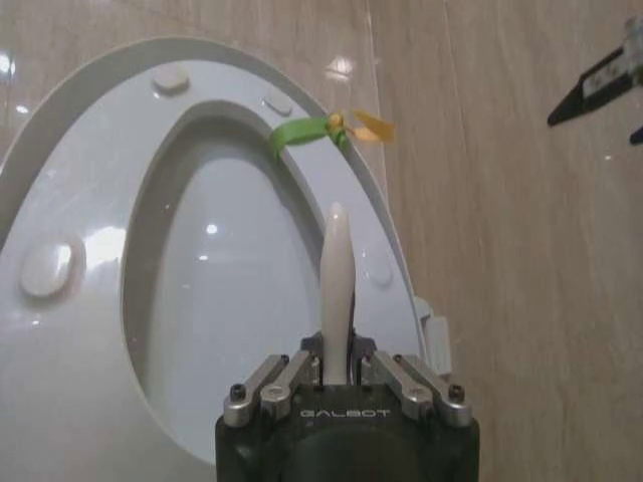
The camera's distance to the point at [455, 375] comes out to 65 cm.
Seen from the camera, the point at [206, 267] lies at a depth of 37 cm.
The point at [386, 276] has a depth from the camera of 36 cm.
Measured from the camera, the point at [465, 123] is 67 cm away.
The point at [98, 100] sits 33 cm from the camera.
